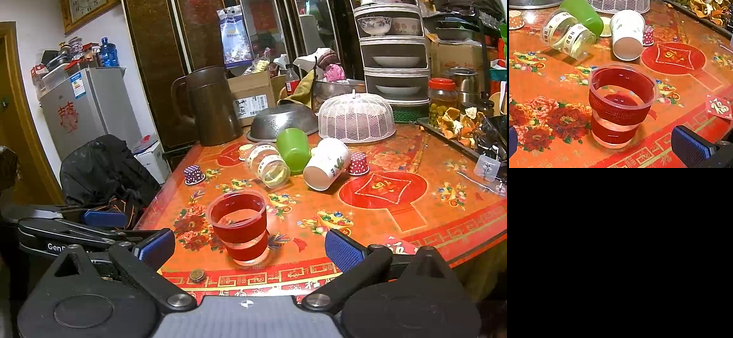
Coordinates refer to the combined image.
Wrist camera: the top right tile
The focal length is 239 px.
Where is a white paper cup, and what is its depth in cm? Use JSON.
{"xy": [627, 34], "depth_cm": 38.8}
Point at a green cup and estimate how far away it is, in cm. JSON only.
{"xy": [583, 14], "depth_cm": 42.8}
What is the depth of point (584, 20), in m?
0.421
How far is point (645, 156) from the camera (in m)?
0.261
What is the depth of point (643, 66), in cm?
41.4
